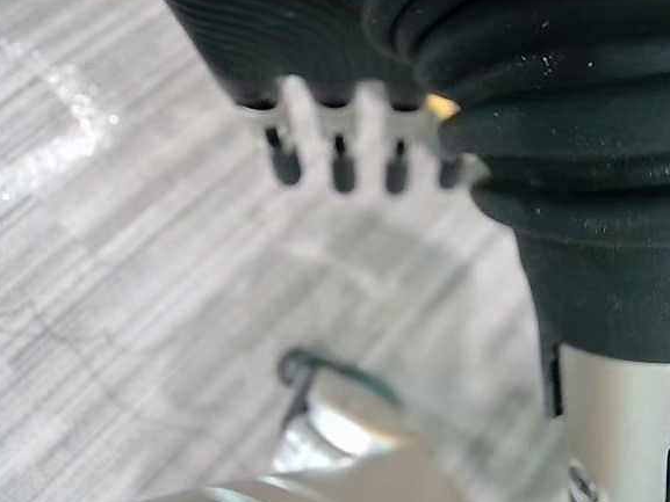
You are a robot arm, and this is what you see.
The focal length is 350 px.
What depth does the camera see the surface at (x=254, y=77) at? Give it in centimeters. 11.0
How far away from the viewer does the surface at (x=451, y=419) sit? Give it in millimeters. 520
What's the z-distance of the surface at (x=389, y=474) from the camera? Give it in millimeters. 206
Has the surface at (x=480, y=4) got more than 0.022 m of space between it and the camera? yes
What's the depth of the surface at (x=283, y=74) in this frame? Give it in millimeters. 113
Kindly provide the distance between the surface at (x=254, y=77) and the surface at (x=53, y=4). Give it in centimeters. 77.0
